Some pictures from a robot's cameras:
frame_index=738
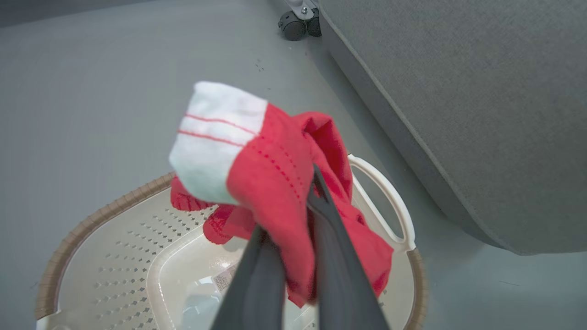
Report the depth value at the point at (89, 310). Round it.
17 centimetres.

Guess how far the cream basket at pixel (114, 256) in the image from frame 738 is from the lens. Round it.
21 centimetres.

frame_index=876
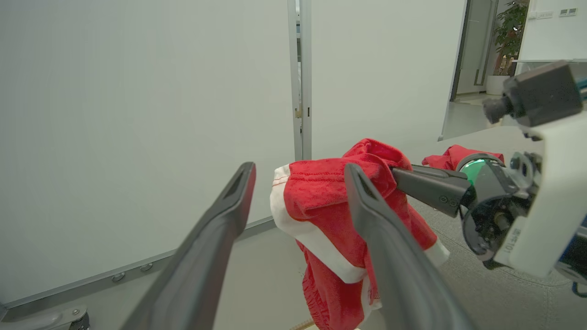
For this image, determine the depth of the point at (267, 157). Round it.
84 centimetres.

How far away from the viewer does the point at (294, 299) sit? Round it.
66 centimetres.

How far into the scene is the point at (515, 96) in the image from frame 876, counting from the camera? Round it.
13 centimetres.

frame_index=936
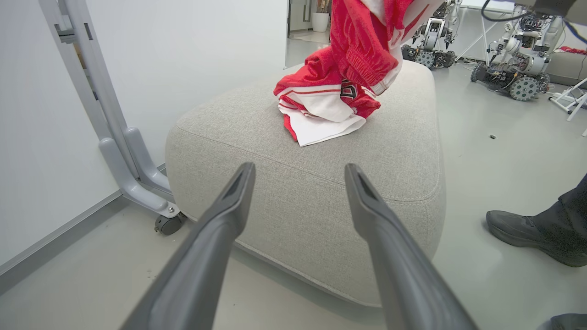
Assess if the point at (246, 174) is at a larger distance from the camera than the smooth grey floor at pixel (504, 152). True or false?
False.

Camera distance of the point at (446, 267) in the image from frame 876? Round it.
41 centimetres.

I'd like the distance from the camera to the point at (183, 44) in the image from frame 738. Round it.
46 centimetres.

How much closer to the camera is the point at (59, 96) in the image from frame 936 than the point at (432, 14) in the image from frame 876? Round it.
56 centimetres.

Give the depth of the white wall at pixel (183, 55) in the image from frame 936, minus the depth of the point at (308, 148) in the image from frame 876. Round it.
-20 centimetres.

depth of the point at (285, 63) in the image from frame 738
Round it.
50 centimetres.

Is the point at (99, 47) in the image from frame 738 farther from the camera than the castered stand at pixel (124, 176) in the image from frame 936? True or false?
False.

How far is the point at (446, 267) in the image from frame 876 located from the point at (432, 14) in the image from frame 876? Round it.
113 centimetres.

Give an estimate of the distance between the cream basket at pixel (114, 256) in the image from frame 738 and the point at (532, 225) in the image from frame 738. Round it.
46 centimetres.

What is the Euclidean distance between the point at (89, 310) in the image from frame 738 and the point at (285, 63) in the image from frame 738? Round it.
49 centimetres.

